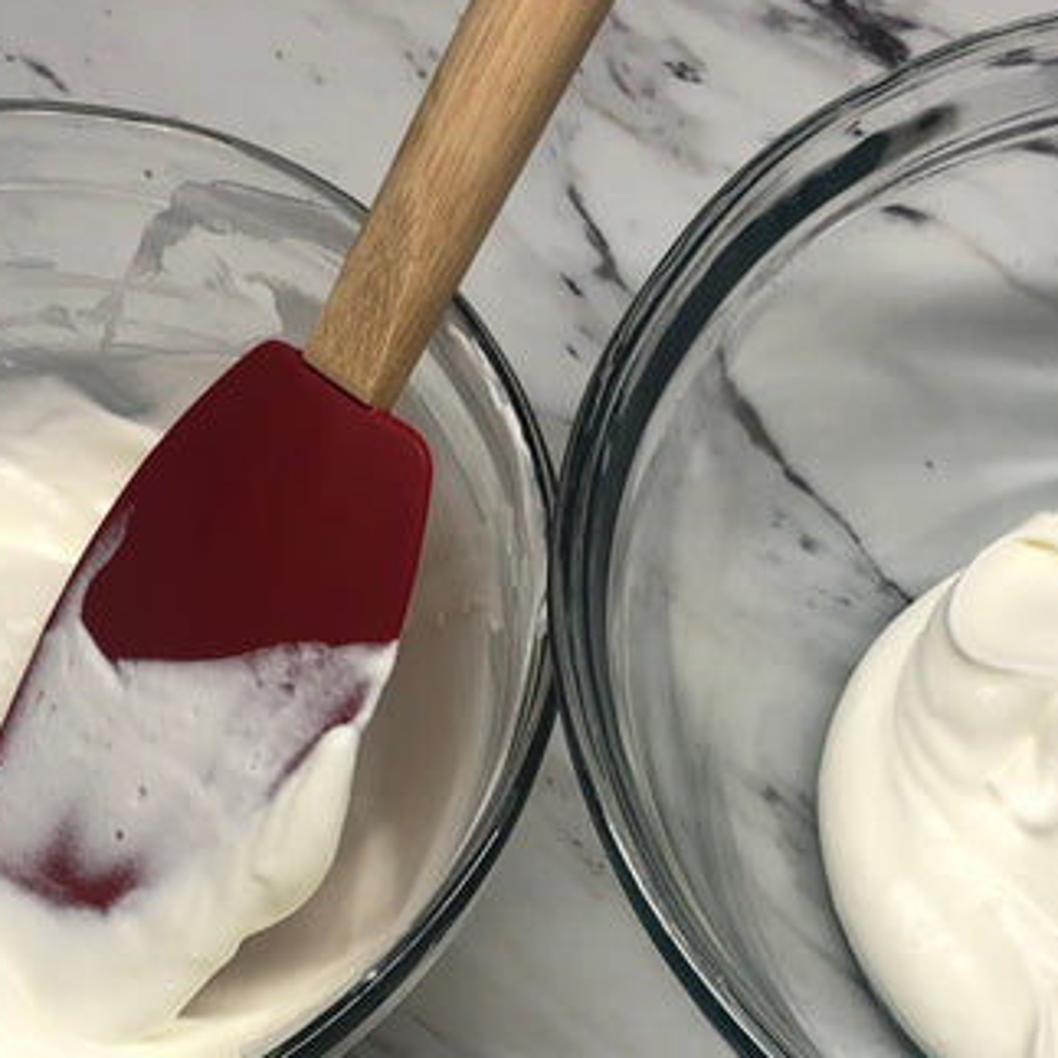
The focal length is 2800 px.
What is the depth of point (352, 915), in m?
0.456
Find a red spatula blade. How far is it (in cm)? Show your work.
Pixel: (214, 594)
Edges: (18, 882), (371, 411)
Size in pixels = sqrt((371 - 18)^2 + (882 - 411)^2) = 589 px
True size: about 9.1 cm
Distance = focal length * true size / size in pixels = 2800 * 9.1 / 589 = 43.3 cm
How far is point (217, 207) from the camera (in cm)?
46.9
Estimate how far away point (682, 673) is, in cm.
47.0
